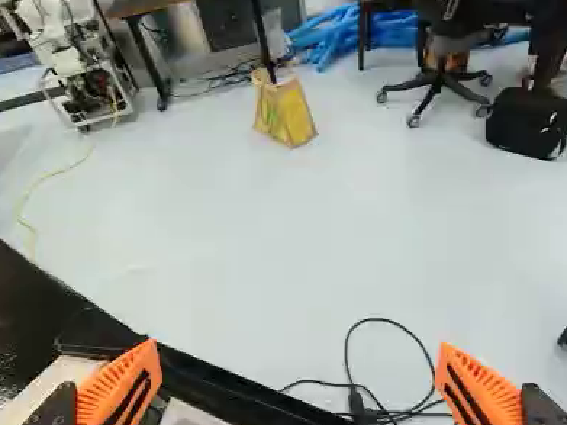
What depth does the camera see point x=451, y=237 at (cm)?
It's roughly 141.6cm from the lens.
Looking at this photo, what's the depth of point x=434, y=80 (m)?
Point x=434, y=80 sits about 2.210m away.
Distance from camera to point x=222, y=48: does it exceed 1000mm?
Yes
